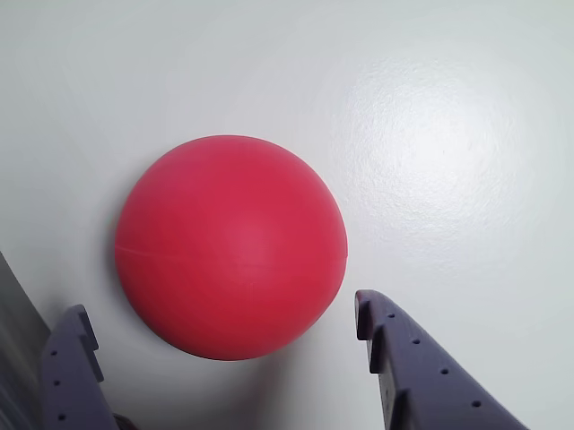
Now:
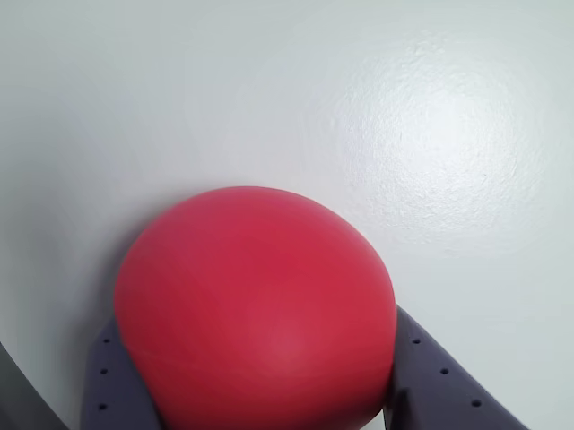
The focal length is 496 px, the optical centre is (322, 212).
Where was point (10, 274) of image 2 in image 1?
[43, 244]
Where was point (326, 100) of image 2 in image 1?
[314, 95]
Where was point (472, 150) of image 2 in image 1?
[434, 133]
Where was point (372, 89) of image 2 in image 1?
[351, 85]
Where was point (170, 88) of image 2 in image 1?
[188, 86]
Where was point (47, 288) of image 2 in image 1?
[77, 255]
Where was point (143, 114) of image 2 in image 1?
[165, 107]
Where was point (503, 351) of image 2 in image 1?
[470, 305]
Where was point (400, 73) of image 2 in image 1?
[374, 73]
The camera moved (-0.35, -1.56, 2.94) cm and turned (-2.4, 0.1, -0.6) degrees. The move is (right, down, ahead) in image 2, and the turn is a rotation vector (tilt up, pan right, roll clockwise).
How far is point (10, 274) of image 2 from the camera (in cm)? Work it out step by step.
Match in image 1: (43, 244)
Lens distortion: too large to triangulate
Depth by eye ~ 12.7 cm
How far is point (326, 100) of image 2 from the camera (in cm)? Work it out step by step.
Match in image 1: (314, 95)
Lens distortion: small
With the camera's turn undone = (314, 95) rotated by (2.4, -0.1, 0.6) degrees = (314, 73)
Disparity in y = 73 - 100 = -27 px
Pixels from centre = 73 - 212 = -139 px
Depth = (focal length * move down - pixels from centre * move ahead) / disparity = (496 * (-1.56) - (-139) * 2.94) / (-27) = (-773.76 - (-408.66)) / (-27) = -365.1 / (-27) = 13.5 cm
